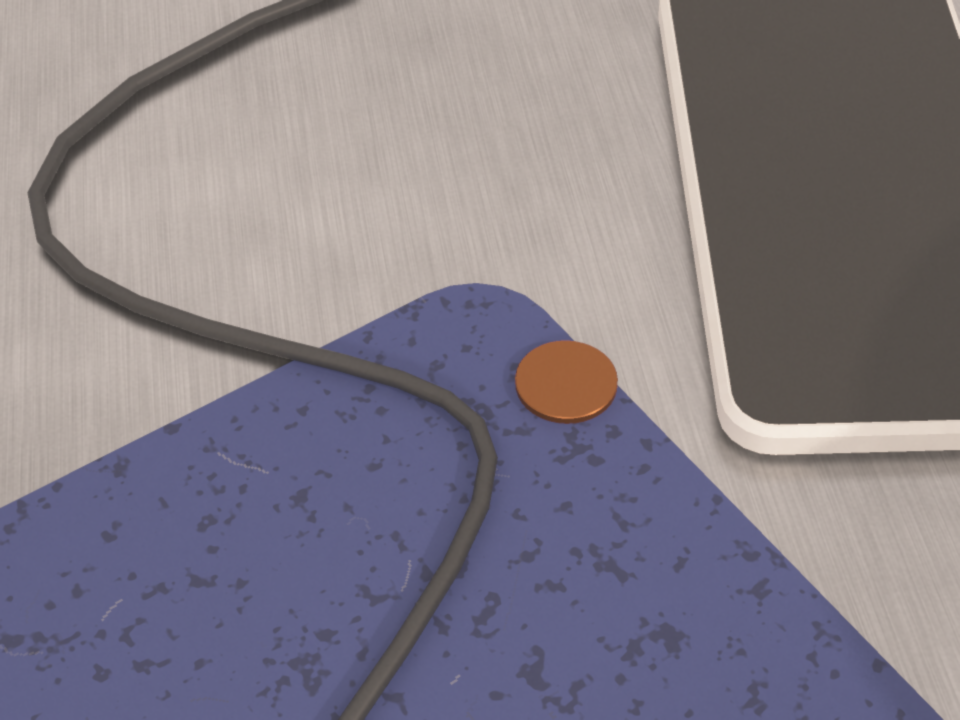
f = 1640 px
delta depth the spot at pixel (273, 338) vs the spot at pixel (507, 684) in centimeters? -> 5 centimeters behind.
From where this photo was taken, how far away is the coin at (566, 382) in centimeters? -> The depth is 32 centimeters.
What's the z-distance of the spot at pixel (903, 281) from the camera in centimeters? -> About 33 centimeters from the camera.
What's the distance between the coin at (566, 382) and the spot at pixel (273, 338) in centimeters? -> They're about 6 centimeters apart.
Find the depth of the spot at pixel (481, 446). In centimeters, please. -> Approximately 31 centimeters.
